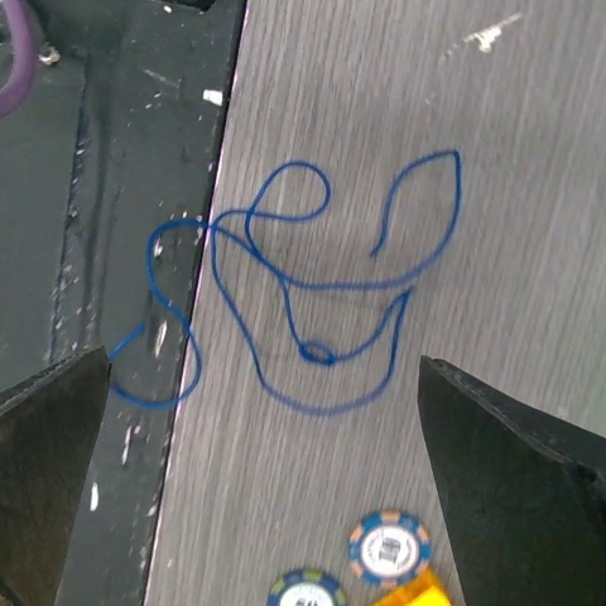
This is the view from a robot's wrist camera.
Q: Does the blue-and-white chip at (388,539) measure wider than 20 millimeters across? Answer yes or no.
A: yes
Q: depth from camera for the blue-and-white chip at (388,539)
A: about 262 millimeters
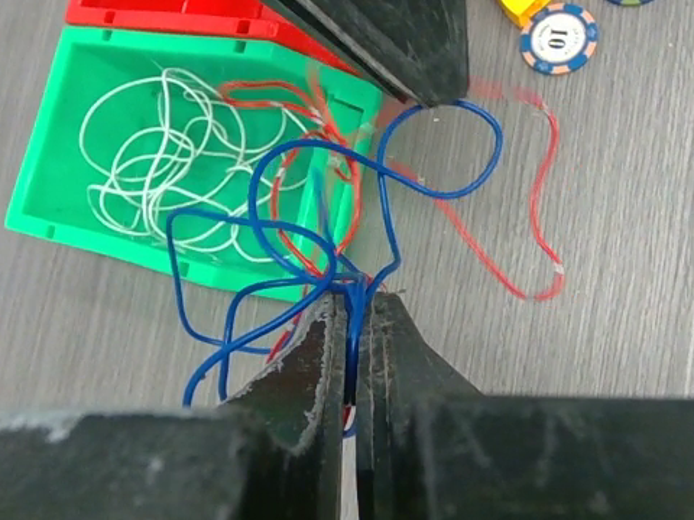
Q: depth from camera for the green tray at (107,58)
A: about 359 millimeters
